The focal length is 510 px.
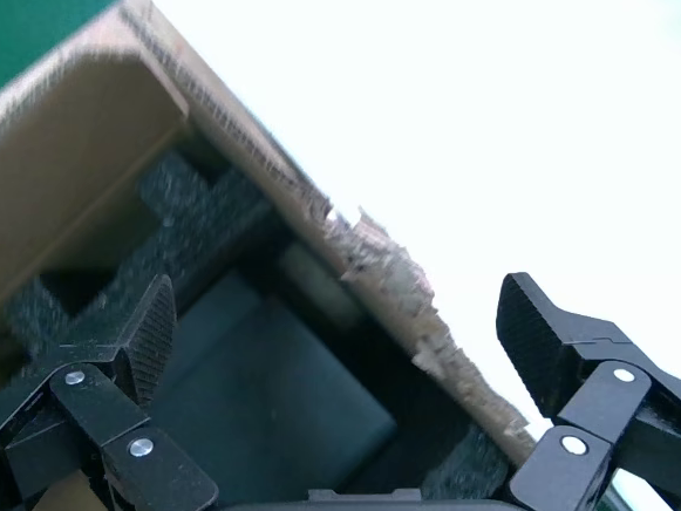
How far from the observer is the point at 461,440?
1.174ft

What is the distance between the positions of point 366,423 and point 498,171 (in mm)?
231

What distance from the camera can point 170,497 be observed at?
74 millimetres

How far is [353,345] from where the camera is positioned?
451mm

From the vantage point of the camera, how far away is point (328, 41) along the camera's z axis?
1.226ft

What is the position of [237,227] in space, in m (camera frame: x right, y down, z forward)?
(-0.069, -0.018, 0.334)

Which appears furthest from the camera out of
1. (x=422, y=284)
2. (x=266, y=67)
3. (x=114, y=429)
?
(x=266, y=67)

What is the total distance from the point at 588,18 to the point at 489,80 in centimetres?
8.6

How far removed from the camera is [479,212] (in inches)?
14.38

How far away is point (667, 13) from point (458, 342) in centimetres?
33.1

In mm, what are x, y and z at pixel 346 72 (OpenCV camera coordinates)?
(4, -133, 373)

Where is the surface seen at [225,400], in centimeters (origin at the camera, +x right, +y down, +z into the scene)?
(-9.9, 12.5, 43.1)

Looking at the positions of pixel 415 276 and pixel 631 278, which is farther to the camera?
pixel 631 278

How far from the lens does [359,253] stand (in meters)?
0.226

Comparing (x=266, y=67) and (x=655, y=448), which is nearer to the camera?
(x=655, y=448)

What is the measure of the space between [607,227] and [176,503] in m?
0.373

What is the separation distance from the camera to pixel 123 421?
9.0 centimetres

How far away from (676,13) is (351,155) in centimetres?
25.6

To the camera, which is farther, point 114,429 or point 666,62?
point 666,62

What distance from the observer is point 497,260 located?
0.369 m

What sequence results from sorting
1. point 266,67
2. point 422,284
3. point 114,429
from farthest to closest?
point 266,67
point 422,284
point 114,429

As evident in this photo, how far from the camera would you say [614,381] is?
4.27 inches

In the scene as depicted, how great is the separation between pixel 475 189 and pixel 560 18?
5.55 inches
